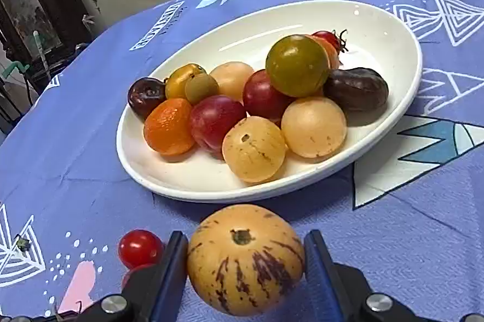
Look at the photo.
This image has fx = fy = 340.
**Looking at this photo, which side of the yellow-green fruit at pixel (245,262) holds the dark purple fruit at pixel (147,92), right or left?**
Left.

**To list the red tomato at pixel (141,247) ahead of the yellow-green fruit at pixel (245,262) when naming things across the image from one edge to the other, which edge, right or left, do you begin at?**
Left.

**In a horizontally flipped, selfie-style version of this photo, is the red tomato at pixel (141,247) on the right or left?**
Right.

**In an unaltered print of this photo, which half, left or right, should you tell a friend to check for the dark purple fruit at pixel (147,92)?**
Left.

